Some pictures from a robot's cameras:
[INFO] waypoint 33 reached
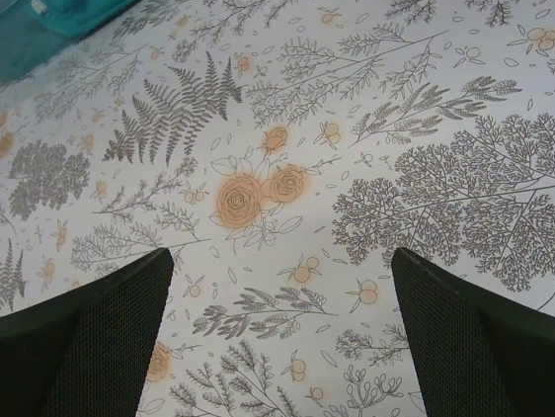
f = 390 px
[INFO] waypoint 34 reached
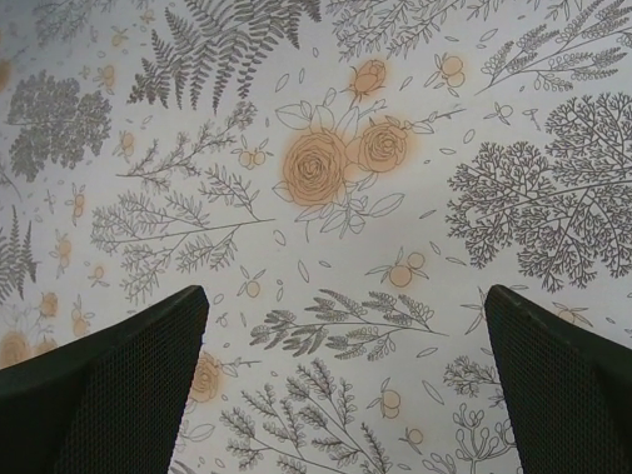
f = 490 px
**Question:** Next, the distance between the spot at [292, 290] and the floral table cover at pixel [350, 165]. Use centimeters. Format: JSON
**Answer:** {"result_cm": 7.5}

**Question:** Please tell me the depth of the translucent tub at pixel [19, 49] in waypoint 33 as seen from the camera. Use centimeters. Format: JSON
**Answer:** {"result_cm": 42.4}

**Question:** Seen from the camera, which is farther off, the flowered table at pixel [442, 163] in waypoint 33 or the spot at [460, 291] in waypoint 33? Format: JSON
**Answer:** {"result": "flowered table at pixel [442, 163] in waypoint 33"}

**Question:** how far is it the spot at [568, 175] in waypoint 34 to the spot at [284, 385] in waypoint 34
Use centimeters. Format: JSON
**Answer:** {"result_cm": 17.6}

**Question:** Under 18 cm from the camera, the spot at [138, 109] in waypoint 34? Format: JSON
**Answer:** {"result": false}

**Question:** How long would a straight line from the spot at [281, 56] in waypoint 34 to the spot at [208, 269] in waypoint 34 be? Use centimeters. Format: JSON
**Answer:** {"result_cm": 13.4}

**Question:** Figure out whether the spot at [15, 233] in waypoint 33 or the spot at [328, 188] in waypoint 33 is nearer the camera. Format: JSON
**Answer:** {"result": "spot at [328, 188] in waypoint 33"}

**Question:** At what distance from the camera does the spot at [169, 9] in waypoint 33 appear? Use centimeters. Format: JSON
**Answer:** {"result_cm": 38.8}

